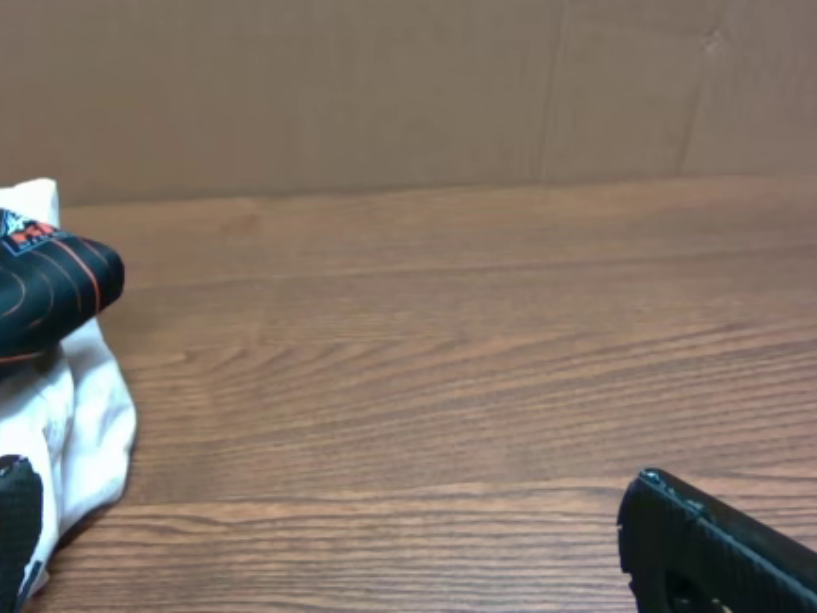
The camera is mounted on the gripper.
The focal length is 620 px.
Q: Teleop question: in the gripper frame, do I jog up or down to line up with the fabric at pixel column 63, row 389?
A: You'd move down.
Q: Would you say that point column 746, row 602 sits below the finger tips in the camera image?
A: Yes.
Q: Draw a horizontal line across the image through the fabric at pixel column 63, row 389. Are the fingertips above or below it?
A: The fingertips appear below the fabric at pixel column 63, row 389 in the image.
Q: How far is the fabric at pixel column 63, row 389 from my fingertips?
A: Around 25.2 centimeters to the fabric.
